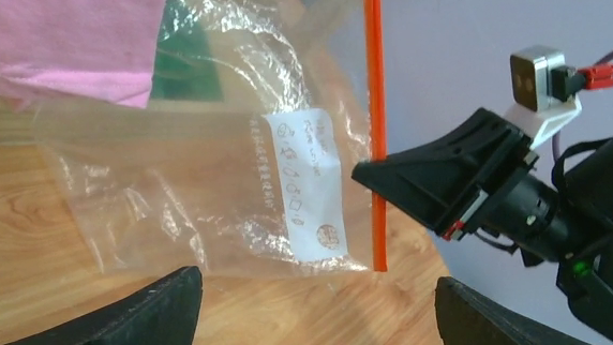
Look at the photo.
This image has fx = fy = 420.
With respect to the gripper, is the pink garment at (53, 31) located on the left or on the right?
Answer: left
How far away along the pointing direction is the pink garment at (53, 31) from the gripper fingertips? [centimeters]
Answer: 10.2
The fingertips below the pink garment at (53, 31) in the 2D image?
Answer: yes
